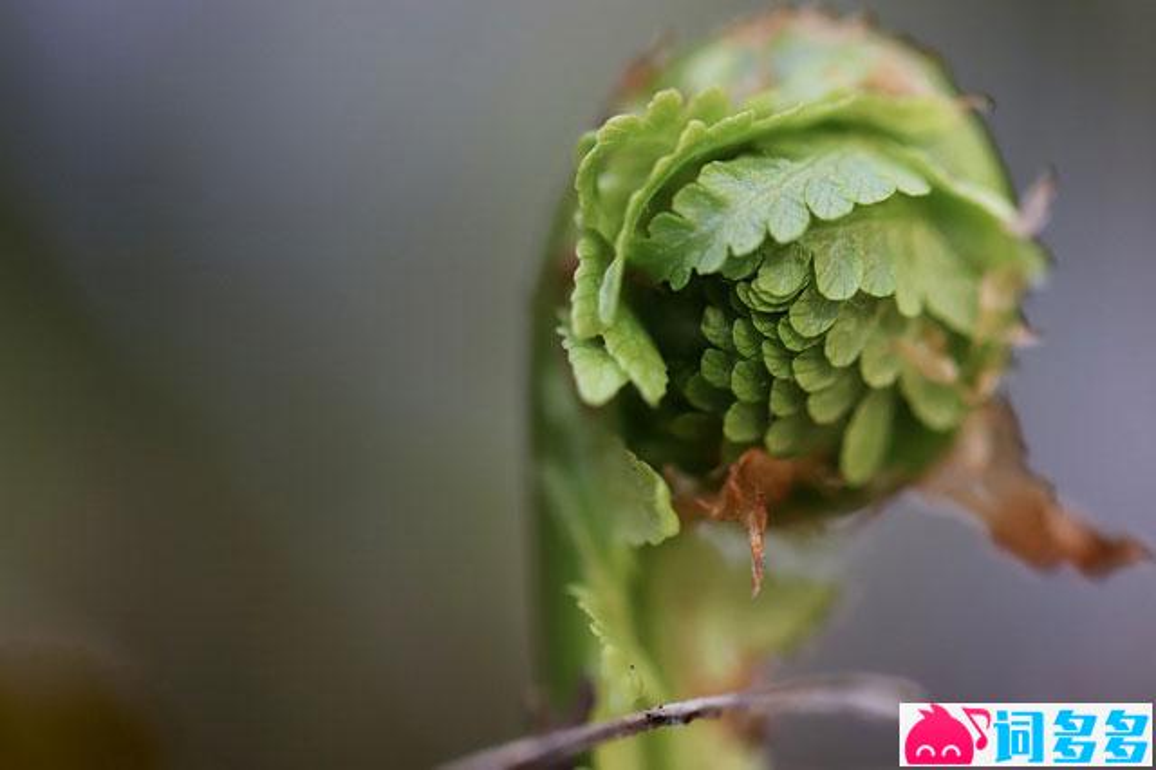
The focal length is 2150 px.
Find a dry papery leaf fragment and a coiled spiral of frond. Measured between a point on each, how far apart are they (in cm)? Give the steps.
Dry papery leaf fragment: pixel (1021, 499), depth: about 13.7 cm
Coiled spiral of frond: pixel (793, 257), depth: about 11.4 cm
Offset across the image: about 2.2 cm
Depth offset = 13.7 - 11.4 = 2.3 cm
Distance = sqrt(offset across the image^2 + depth offset^2) = sqrt(2.2^2 + 2.3^2) = 3.2 cm
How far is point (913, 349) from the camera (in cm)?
12.2
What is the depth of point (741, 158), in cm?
11.6
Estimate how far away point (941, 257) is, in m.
0.123
